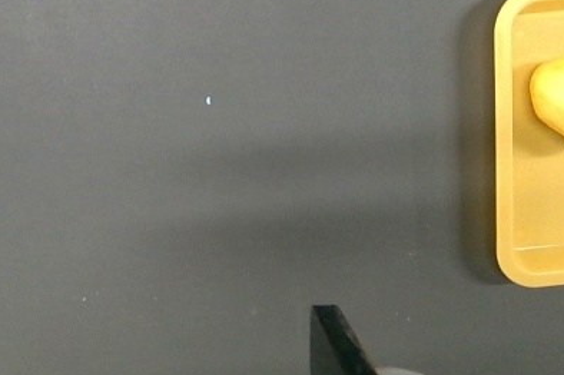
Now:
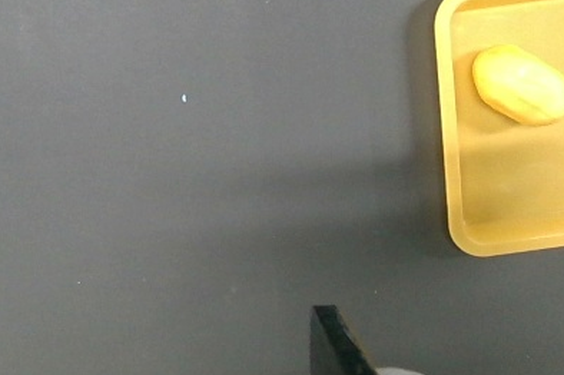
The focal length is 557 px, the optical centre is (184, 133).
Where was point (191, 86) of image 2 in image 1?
[216, 87]
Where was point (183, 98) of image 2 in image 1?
[208, 100]
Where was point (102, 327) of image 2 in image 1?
[107, 348]
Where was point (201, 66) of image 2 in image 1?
[228, 66]
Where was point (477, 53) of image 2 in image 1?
[537, 65]
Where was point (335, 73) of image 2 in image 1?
[378, 79]
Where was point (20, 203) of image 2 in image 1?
[21, 211]
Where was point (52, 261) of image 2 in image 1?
[54, 274]
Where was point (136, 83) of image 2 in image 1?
[155, 82]
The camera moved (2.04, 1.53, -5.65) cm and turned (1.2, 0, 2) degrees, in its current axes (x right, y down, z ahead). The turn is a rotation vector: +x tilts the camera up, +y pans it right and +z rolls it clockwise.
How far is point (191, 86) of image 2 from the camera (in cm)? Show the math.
Same point in image 1: (216, 87)
Lens distortion: small
Corrected for the turn = (216, 87) rotated by (-1.2, 0, -2) degrees = (215, 98)
Parallax in x = 215 − 191 = 24 px
Pixels from centre = 215 − 184 = 31 px
Depth = (focal length × move right − pixels from centre × move ahead) ÷ parallax = (557 × 2.04 − 31 × (-5.65)) ÷ 24 = (1136.28 − (-175.15)) ÷ 24 = 1311.43 ÷ 24 = 54.6 cm
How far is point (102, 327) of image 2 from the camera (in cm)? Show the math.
Same point in image 1: (107, 348)
Lens distortion: small
Corrected for the turn = (107, 348) rotated by (-1.2, 0, -2) degrees = (114, 364)
Parallax in y = 364 − 327 = 37 px
Pixels from centre = 364 − 133 = 231 px
Depth = (focal length × move down − pixels from centre × move ahead) ÷ parallax = (557 × 1.53 − 231 × (-5.65)) ÷ 37 = (852.21 − (-1305.15)) ÷ 37 = 2157.36 ÷ 37 = 58.3 cm
